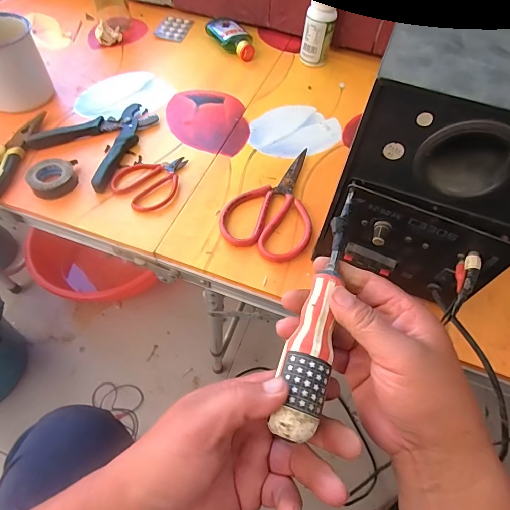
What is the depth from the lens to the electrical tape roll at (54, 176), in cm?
45.2
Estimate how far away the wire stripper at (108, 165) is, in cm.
50.0
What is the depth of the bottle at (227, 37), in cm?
64.9
